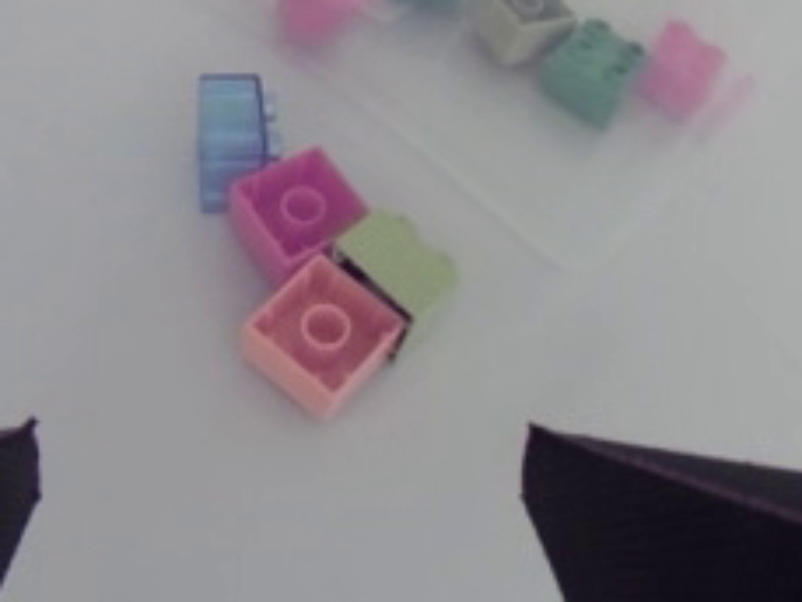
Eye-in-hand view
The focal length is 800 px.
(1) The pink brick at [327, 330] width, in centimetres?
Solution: 3.3
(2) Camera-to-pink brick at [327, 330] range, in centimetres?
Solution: 21.7
